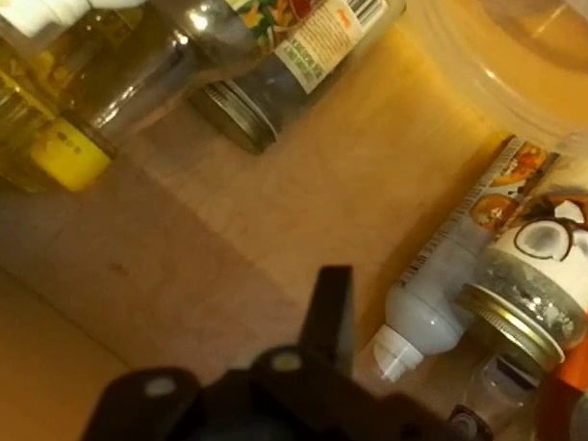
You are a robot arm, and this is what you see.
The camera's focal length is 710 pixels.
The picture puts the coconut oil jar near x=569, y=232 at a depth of 0.368 m.
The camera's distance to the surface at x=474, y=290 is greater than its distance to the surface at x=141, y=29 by 0.054 m.
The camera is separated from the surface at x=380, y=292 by 0.483 m.
